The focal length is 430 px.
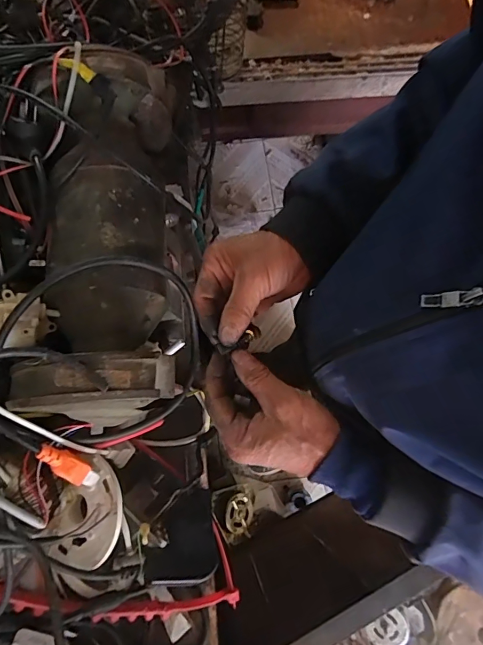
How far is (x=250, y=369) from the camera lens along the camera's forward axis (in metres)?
0.362

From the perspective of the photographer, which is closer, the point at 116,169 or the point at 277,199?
the point at 116,169

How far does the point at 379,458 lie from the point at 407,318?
0.115 metres

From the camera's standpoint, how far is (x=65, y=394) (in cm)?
32.8

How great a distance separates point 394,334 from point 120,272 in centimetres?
23.8

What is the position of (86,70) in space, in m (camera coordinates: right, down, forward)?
(-0.154, -0.249, 0.400)

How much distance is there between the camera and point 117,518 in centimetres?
41.1

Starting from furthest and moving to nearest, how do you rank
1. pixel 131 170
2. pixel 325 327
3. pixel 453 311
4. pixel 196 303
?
pixel 131 170, pixel 196 303, pixel 325 327, pixel 453 311

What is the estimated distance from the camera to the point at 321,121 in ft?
3.052

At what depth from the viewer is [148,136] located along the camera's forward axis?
1.705 feet

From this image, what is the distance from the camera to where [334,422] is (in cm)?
34.5

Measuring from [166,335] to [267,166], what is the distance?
1.345 meters

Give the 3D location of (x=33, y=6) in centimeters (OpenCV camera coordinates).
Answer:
(-26.2, -39.7, 50.0)

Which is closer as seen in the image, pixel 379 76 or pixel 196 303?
pixel 196 303

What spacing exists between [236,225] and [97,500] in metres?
1.260

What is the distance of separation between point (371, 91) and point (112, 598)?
877 mm

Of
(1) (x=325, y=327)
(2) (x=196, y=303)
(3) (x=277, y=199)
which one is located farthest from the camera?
(3) (x=277, y=199)

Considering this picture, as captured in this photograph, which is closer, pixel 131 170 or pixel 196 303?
pixel 196 303

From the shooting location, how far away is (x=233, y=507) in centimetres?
123.8

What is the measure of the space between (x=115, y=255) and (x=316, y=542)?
0.796m

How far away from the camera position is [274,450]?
34.1 centimetres

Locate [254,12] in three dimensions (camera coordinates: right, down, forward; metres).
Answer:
(0.021, -0.555, 0.749)

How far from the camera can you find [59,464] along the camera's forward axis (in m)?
0.387
